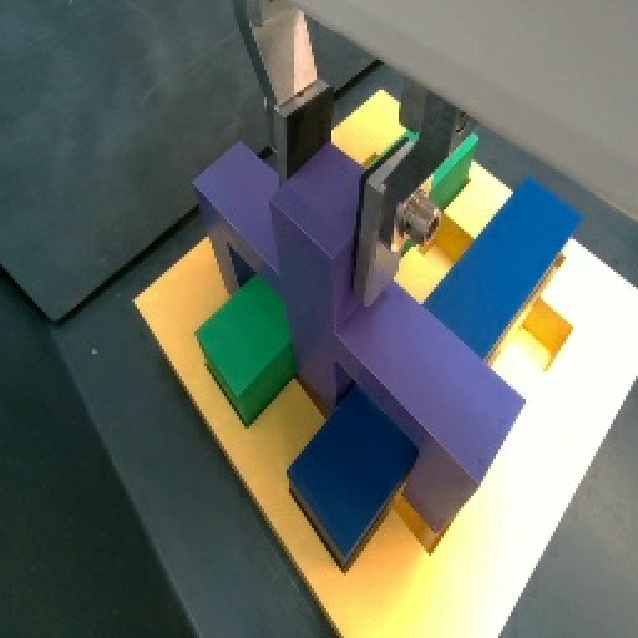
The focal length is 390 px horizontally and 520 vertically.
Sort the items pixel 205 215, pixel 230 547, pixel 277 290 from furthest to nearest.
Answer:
1. pixel 230 547
2. pixel 205 215
3. pixel 277 290

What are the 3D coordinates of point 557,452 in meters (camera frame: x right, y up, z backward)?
(0.125, -0.050, -0.197)

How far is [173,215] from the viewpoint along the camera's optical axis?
0.328m

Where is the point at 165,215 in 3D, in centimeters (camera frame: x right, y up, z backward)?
(-12.2, 6.6, -32.5)

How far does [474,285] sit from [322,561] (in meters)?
0.130

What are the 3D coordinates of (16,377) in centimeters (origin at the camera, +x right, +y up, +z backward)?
(-17.3, -2.5, -22.6)

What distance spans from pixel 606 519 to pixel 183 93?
14.87 inches

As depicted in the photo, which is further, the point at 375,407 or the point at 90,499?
the point at 90,499

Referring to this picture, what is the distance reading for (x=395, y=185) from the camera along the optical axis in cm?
10.8

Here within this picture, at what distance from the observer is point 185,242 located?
0.330 meters

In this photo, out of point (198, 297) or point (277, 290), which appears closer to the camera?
point (277, 290)

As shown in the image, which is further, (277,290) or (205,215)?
(205,215)

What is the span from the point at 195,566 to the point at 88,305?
178mm

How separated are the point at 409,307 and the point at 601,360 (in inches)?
5.62

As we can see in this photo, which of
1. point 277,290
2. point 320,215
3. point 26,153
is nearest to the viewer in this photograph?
point 320,215

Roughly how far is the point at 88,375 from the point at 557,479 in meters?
0.299

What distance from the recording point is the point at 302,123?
0.429 ft

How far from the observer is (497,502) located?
18.8 cm

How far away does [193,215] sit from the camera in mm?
342

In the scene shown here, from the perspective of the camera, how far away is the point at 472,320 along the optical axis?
197mm

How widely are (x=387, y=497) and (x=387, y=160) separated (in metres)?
0.104

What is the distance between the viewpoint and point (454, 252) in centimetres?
27.4

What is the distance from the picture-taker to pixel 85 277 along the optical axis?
30.0 centimetres
